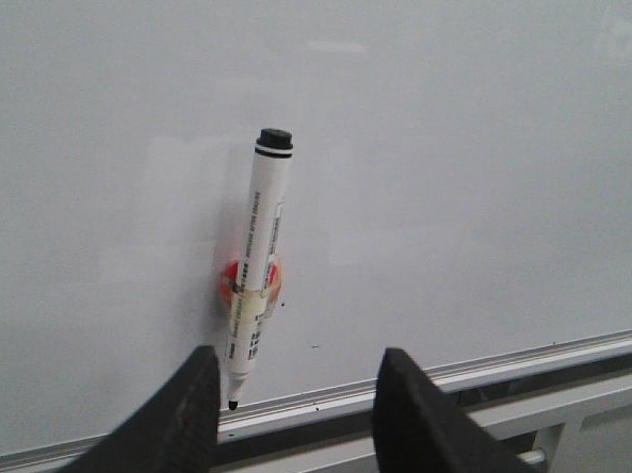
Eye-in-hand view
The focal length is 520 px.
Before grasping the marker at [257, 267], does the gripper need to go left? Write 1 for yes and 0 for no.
1
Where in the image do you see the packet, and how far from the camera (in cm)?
Packet not visible
